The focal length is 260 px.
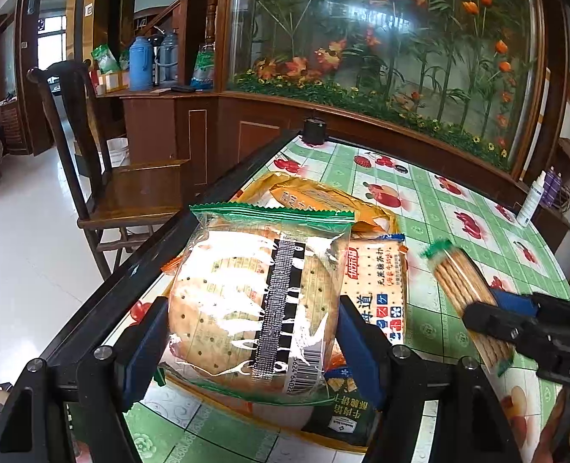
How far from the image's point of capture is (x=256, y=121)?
4.278 feet

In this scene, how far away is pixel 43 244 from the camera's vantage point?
3.535 ft

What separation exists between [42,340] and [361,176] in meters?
1.321

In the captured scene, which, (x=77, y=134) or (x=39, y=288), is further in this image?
(x=39, y=288)

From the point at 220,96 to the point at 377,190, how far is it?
1.152 metres

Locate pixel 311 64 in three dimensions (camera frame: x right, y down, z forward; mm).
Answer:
(157, -828, 1108)

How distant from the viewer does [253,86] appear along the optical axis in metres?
1.237

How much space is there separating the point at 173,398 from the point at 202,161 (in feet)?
4.852

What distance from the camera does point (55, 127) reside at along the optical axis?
0.452 metres

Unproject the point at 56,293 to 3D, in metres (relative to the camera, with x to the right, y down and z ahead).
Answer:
(-1.094, 0.309, 0.873)

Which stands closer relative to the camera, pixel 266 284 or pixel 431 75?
pixel 266 284

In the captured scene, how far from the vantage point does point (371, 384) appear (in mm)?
68

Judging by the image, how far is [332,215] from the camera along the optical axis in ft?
0.441

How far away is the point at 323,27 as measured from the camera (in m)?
0.986

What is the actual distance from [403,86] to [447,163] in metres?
0.456

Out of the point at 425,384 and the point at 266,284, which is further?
the point at 266,284

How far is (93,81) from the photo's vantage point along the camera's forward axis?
118.8cm

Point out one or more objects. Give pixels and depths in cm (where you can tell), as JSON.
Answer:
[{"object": "white bottle", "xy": [530, 199]}, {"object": "wooden chair", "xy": [125, 190], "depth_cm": 82.1}, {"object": "green-checked fruit-print cloth", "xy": [454, 207], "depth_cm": 48.3}]
